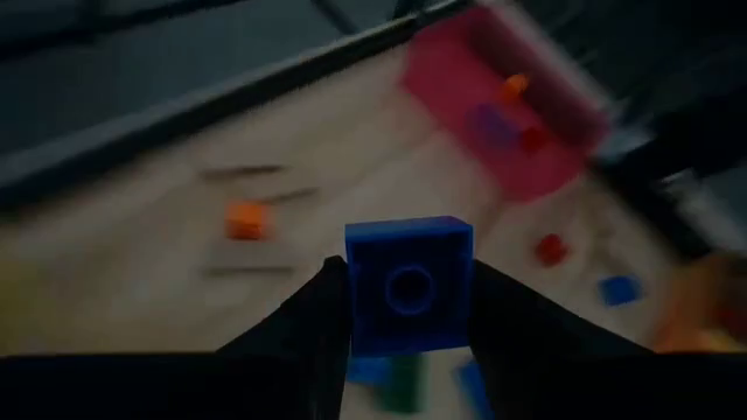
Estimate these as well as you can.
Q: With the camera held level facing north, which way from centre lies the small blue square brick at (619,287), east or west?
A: East.
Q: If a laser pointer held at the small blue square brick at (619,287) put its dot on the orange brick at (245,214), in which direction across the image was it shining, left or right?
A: Left.
